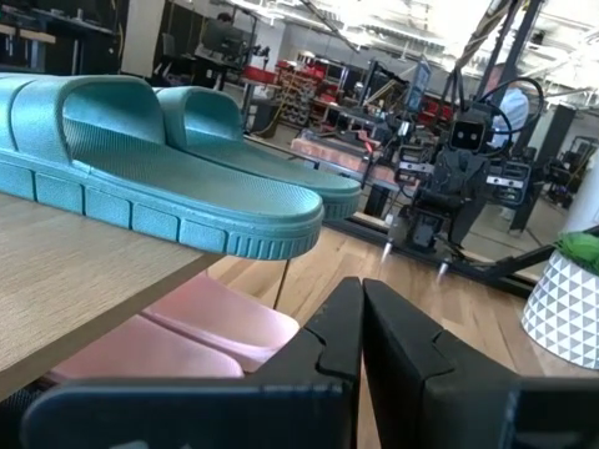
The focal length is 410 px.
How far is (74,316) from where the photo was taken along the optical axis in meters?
0.152

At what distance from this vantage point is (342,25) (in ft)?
14.220

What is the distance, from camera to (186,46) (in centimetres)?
489.8

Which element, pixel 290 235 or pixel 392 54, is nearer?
pixel 290 235

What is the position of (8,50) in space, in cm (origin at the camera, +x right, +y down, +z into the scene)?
(-220.4, -132.2, 324.0)

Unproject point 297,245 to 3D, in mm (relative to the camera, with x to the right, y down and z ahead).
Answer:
(0, 11, 211)

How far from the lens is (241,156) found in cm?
32.2

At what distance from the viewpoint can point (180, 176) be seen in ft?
0.750

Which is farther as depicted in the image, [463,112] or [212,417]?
[463,112]

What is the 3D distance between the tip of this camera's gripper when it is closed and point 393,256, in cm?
64.8

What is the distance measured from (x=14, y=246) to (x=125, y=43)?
4983 millimetres

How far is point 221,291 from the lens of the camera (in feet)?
1.382

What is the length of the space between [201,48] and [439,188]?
478.7 cm

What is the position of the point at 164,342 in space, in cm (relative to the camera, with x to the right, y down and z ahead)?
(-10.9, 9.6, 33.7)

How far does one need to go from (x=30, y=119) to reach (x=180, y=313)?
21.3 cm

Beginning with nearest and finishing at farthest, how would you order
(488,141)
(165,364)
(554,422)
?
(554,422), (165,364), (488,141)

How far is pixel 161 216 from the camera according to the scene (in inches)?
8.00

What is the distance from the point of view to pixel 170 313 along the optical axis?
0.369 m

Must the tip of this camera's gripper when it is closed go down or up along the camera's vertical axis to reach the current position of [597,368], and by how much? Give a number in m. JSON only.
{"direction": "down", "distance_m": 0.182}

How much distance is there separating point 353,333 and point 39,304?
0.133 meters

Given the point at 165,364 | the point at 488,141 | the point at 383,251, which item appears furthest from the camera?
the point at 383,251

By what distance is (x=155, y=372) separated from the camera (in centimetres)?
30.5

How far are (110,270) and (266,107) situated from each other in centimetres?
525.1

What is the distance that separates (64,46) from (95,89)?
4.282 meters

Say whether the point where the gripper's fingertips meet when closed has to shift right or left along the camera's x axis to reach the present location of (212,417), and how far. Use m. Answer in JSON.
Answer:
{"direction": "left", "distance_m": 0.026}

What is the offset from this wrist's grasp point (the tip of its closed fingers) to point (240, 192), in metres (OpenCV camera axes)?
(-0.051, -0.038, 0.117)

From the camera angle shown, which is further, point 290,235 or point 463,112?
point 463,112
